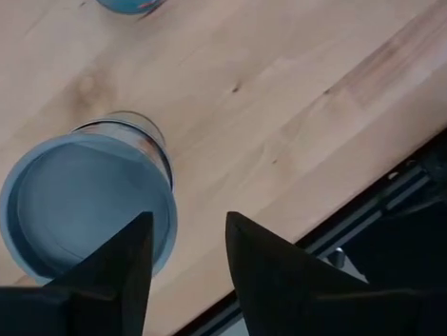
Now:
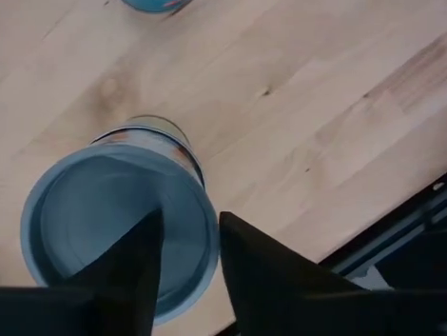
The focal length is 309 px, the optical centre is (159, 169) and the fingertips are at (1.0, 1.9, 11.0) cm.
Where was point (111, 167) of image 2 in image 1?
[82, 151]
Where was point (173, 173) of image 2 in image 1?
[136, 160]
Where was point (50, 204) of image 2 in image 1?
[26, 191]
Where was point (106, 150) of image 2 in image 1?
[76, 139]
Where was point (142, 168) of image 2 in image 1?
[108, 155]
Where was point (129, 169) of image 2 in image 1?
[98, 153]
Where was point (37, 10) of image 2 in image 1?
[15, 11]
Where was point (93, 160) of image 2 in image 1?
[64, 147]
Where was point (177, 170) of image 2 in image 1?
[139, 157]
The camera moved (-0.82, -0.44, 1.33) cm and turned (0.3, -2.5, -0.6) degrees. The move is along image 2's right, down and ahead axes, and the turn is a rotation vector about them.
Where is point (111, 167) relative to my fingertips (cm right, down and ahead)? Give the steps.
In image 1: (82, 151)
Lens distortion: small
Without the rotation = (82, 151) rotated by (-0.3, 2.5, 0.6) degrees = (96, 152)
Disparity in x = 96 − 111 = -15 px
Pixels from centre = 96 − 159 = -63 px
Depth = (focal length × move right − pixels from centre × move ahead) ÷ disparity = (309 × (-0.82) − (-63) × 1.33) ÷ (-15) = (-253.38 − (-83.79)) ÷ (-15) = -169.59 ÷ (-15) = 11.3 cm
Right of the camera = (x − centre x) × depth ÷ focal length = (111 − 159) × 11.3 ÷ 309 = -1.8 cm
Down from the camera = (y − centre y) × depth ÷ focal length = (167 − 169) × 11.3 ÷ 309 = -0.1 cm
From the fingertips = (right, down, depth) − fingertips = (-1.8, -0.1, 11.3) − (1.0, 1.9, 11.0) = (-2.8, -2.0, 0.3) cm
Between the fingers? maybe
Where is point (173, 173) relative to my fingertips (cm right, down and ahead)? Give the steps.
In image 1: (136, 160)
Lens distortion: small
Without the rotation = (136, 160) rotated by (-0.3, 2.5, 0.6) degrees = (150, 161)
Disparity in x = 150 − 173 = -23 px
Pixels from centre = 150 − 159 = -9 px
Depth = (focal length × move right − pixels from centre × move ahead) ÷ disparity = (309 × (-0.82) − (-9) × 1.33) ÷ (-23) = (-253.38 − (-11.97)) ÷ (-23) = -241.41 ÷ (-23) = 10.5 cm
Right of the camera = (x − centre x) × depth ÷ focal length = (173 − 159) × 10.5 ÷ 309 = 0.5 cm
Down from the camera = (y − centre y) × depth ÷ focal length = (173 − 169) × 10.5 ÷ 309 = 0.1 cm
From the fingertips = (right, down, depth) − fingertips = (0.5, 0.1, 10.5) − (1.0, 1.9, 11.0) = (-0.5, -1.8, -0.5) cm
Between the fingers? no
